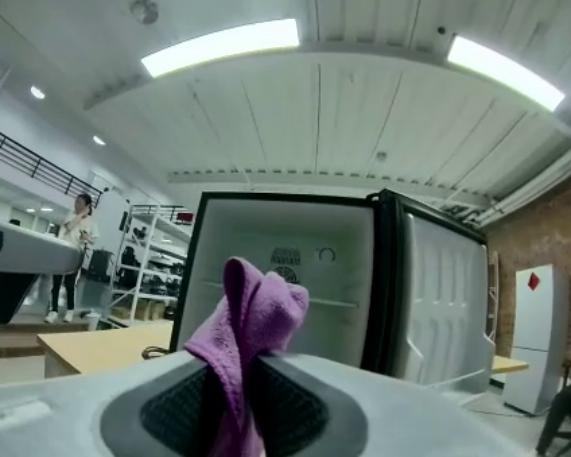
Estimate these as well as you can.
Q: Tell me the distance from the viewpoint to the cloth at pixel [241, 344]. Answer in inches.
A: 3.3 inches.
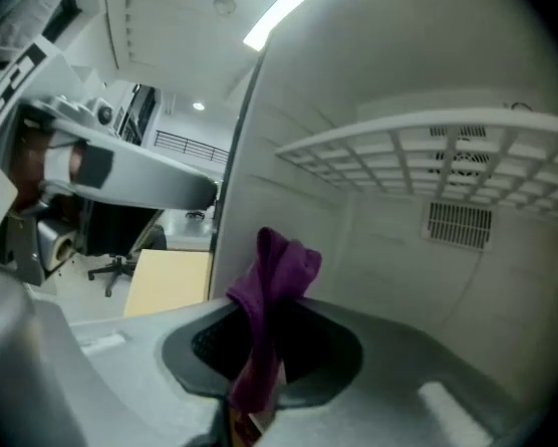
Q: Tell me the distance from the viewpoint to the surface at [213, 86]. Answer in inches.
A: 70.9 inches.
